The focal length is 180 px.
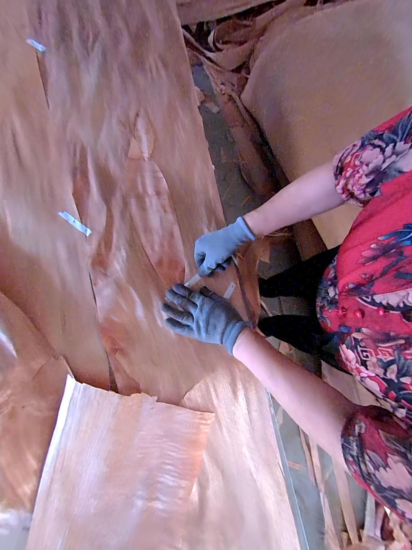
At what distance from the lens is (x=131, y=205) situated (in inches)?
15.52

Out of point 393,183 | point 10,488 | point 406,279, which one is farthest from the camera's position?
point 10,488

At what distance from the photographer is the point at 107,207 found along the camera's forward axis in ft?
1.27

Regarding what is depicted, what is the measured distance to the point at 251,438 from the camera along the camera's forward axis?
1.168ft

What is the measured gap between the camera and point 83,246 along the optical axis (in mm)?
372

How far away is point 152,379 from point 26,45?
32.66 inches

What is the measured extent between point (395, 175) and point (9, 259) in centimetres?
61.3

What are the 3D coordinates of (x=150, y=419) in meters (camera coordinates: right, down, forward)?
(-0.096, 0.250, 0.319)

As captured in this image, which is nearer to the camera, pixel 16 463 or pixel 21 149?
pixel 16 463

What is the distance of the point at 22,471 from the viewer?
0.923ft

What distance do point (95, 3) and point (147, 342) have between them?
2.751 ft

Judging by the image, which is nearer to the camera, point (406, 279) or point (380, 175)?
point (406, 279)

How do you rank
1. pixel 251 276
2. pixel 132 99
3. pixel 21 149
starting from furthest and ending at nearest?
pixel 251 276 → pixel 132 99 → pixel 21 149

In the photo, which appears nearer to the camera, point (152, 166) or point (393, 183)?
point (393, 183)

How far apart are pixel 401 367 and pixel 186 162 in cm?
52.0

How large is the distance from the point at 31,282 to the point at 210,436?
0.44 metres

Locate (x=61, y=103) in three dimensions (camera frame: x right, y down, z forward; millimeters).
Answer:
(-331, -392, 421)

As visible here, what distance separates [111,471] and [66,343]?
222 millimetres

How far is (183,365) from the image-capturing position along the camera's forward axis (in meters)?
0.36

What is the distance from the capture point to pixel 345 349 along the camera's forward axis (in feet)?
0.81

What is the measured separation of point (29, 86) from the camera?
42.8cm

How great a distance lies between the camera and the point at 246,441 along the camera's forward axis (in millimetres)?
353

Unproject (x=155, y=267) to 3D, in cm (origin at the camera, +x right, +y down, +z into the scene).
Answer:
(-10.7, -1.5, 38.9)
